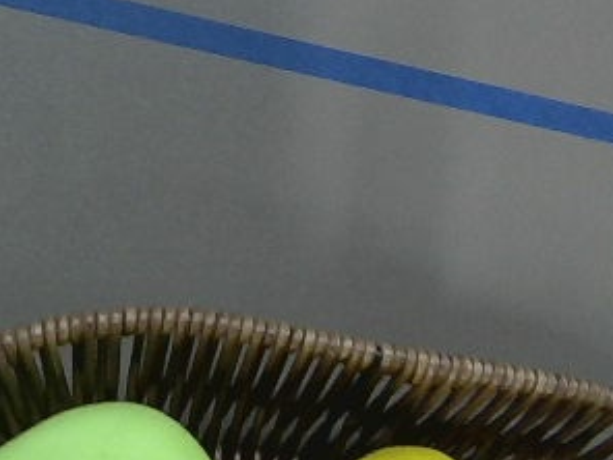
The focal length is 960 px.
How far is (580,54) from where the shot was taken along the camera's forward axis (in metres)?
0.326

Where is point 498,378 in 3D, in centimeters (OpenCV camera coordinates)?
(4.8, 3.8, 25.6)

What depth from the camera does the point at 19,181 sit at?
0.851 ft

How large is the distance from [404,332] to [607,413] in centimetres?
6.0

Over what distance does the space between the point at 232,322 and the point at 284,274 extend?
5.1 cm

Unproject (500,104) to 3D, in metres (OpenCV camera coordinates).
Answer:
(0.060, -0.040, 0.314)

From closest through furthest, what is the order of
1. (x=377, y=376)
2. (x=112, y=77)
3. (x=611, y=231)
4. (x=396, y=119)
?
(x=377, y=376) < (x=112, y=77) < (x=396, y=119) < (x=611, y=231)

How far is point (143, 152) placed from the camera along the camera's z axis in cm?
27.3

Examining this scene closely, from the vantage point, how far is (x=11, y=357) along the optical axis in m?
0.219

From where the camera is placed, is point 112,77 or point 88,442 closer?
point 88,442

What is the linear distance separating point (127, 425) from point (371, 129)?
13.1cm

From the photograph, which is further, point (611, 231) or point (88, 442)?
point (611, 231)

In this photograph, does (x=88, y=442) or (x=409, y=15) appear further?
(x=409, y=15)

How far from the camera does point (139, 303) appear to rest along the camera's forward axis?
268 millimetres

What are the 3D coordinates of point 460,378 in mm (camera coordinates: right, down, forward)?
(39, 38, 253)

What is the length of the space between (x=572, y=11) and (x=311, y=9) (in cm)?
9.0

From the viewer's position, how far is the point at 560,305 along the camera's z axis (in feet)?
1.032

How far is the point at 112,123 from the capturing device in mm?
270

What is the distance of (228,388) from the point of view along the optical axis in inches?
9.87

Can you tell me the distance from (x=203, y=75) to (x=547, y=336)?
13.4 centimetres

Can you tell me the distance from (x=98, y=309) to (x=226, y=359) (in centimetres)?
4.6

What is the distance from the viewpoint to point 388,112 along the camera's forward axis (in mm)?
301

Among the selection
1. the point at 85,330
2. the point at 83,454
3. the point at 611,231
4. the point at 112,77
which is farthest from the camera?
the point at 611,231
